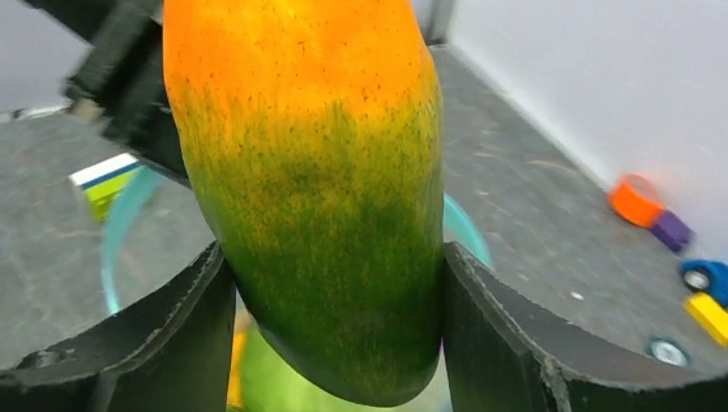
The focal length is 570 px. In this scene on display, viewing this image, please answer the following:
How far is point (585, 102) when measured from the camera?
2.410ft

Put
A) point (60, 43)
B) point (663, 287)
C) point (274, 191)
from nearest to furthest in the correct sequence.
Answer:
1. point (274, 191)
2. point (663, 287)
3. point (60, 43)

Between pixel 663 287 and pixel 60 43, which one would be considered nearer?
pixel 663 287

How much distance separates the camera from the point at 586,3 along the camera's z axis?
0.69 m

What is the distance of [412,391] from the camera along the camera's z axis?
0.14 meters

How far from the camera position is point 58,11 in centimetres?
20.2

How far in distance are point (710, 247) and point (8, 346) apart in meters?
0.70

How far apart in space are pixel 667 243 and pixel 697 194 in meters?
0.06

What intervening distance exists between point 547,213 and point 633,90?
17.9cm

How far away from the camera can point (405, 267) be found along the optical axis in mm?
118

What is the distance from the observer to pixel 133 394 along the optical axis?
0.233ft

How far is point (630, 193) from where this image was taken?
0.66 meters

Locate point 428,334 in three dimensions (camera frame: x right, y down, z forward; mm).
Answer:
(15, 31, 136)

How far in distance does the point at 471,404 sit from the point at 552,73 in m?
0.73

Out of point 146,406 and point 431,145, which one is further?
point 431,145

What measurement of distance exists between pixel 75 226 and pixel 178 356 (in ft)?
1.72

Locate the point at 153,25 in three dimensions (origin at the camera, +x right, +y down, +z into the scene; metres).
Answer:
(-0.076, -0.065, 0.199)

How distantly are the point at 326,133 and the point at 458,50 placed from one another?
86.4cm

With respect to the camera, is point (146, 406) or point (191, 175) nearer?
point (146, 406)

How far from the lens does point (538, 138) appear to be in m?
0.76

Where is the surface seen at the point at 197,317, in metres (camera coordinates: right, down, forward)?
(-0.030, 0.020, 0.100)

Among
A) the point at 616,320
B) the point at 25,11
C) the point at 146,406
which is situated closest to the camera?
the point at 146,406

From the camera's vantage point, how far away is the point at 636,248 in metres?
0.63
